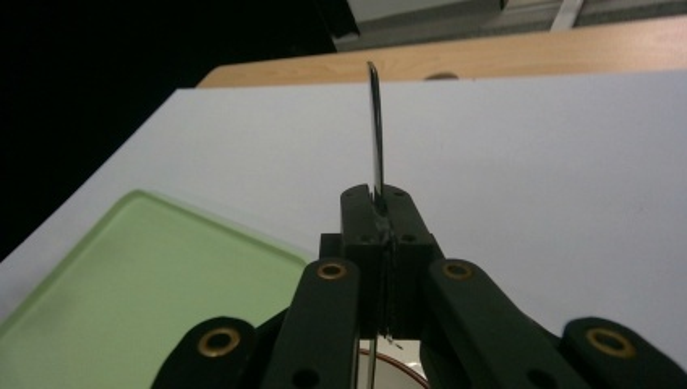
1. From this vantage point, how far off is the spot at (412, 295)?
The depth is 0.080 m.
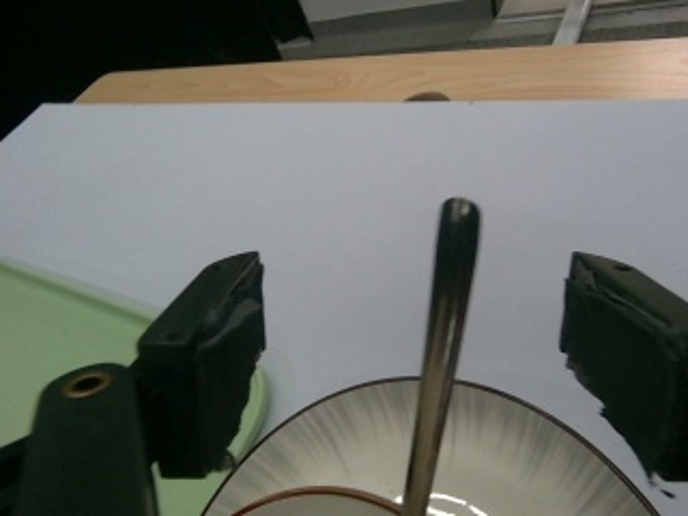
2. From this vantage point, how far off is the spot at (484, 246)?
The depth is 0.260 m.
